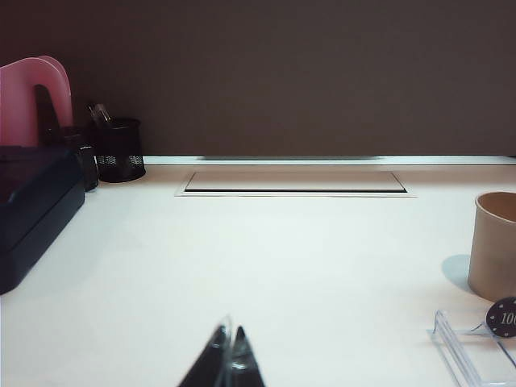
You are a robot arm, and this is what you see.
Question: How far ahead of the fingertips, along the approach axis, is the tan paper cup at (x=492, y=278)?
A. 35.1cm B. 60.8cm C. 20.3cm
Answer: C

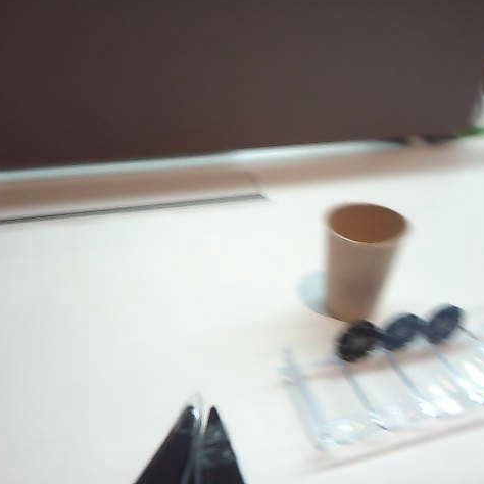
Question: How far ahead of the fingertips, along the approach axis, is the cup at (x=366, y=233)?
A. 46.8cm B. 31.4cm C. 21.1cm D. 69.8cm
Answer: B

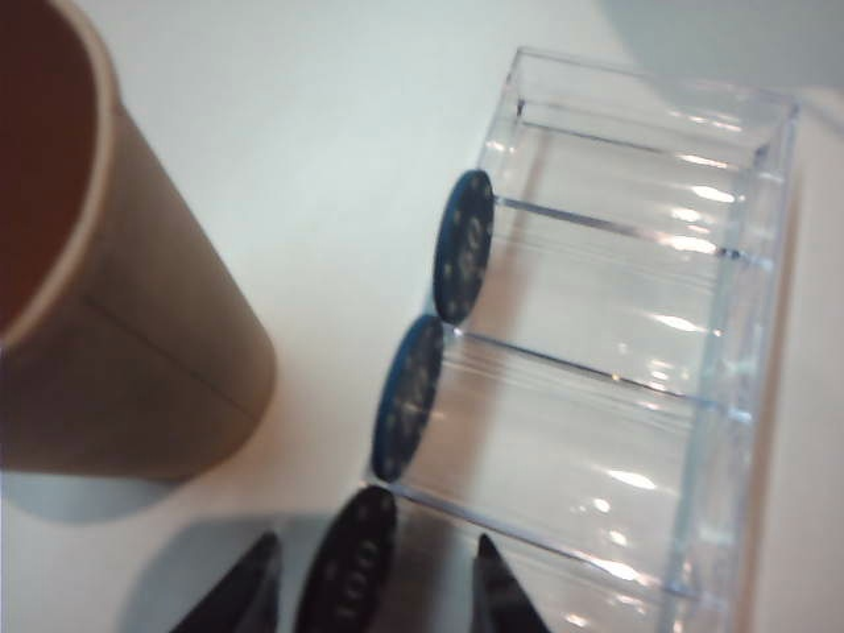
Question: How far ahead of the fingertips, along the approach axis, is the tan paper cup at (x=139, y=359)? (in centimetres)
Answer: 1.5cm

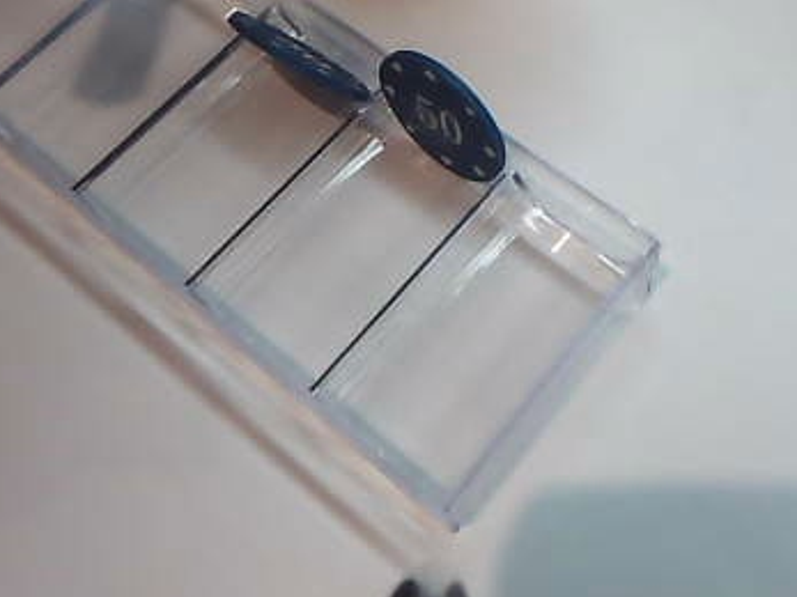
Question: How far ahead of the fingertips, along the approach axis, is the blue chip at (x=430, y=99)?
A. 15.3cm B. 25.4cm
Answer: A

